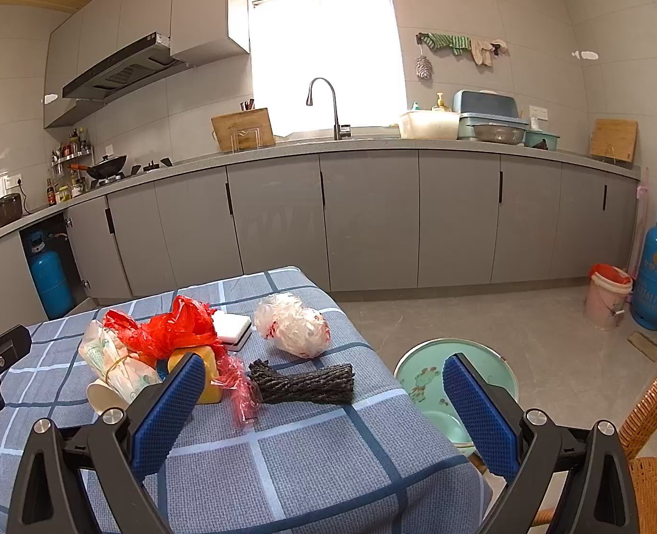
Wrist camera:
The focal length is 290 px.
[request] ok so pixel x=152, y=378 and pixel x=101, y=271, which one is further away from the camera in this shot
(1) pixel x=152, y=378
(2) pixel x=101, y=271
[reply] 2
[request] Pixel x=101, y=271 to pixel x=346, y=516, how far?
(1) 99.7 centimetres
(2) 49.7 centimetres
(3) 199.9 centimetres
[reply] 3
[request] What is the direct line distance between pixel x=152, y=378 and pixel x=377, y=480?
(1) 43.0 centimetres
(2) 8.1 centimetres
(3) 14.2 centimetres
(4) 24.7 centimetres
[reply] 4
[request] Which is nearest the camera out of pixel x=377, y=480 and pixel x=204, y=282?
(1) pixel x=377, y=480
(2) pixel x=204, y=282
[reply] 1
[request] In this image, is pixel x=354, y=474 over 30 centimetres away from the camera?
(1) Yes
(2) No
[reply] 2
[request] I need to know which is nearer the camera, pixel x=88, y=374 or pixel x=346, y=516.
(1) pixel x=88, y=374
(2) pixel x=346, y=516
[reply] 2
